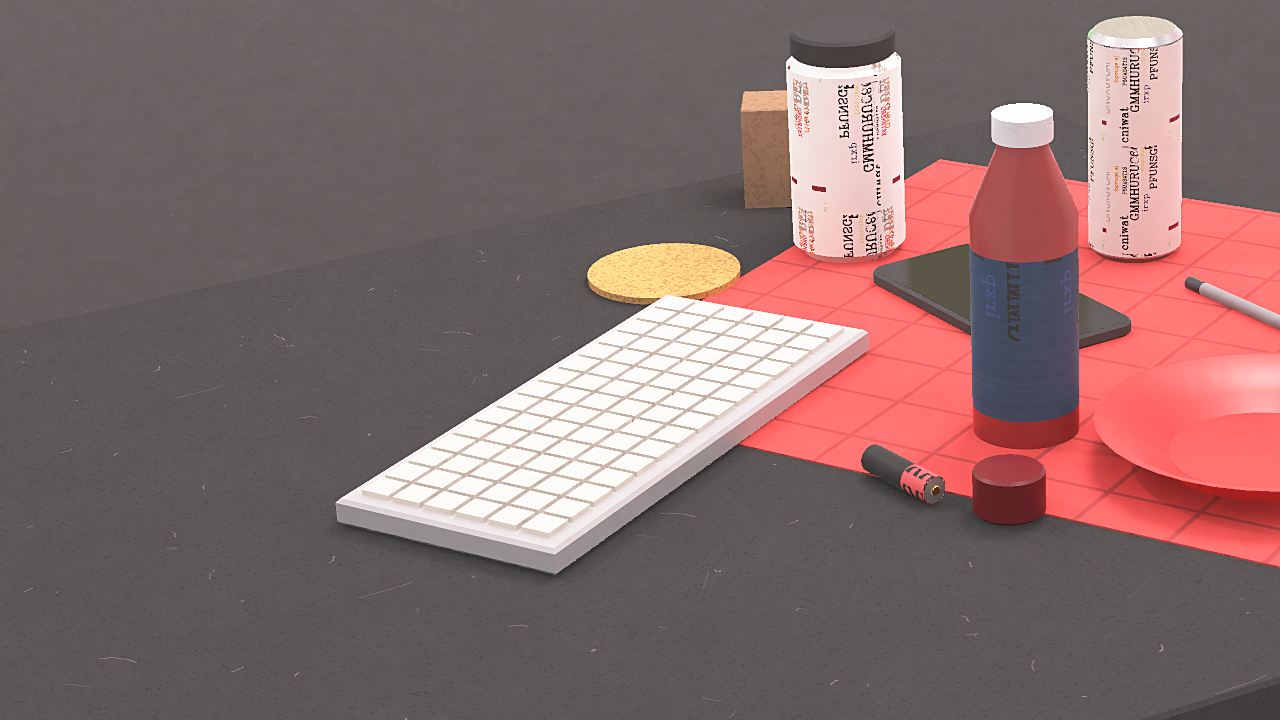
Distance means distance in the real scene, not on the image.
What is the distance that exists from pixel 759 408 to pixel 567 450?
109 millimetres

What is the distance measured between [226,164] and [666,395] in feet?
11.116

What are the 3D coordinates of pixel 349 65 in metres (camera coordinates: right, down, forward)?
(-0.507, -0.514, 5.355)

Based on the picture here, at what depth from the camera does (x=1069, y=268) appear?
1508 millimetres

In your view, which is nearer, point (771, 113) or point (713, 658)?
point (713, 658)

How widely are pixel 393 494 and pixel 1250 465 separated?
0.417 metres

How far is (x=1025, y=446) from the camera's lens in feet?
5.035

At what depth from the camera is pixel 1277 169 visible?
179.95 inches

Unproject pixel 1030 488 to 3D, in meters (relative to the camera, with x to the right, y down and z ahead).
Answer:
(0.184, 0.061, 1.449)

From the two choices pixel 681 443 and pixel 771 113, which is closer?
pixel 681 443

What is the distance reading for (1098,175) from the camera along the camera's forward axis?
1.753 metres

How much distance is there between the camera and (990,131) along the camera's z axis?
2.001m

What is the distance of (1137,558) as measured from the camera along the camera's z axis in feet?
4.653

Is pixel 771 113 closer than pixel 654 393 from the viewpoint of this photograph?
No

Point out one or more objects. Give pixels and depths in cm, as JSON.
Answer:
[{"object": "cylinder", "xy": [1009, 489], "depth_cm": 144.7}, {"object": "battery", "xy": [903, 474], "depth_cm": 149.0}]

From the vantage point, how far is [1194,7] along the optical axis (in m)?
5.375

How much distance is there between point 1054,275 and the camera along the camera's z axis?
150.2 cm

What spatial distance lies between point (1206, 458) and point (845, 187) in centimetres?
34.2
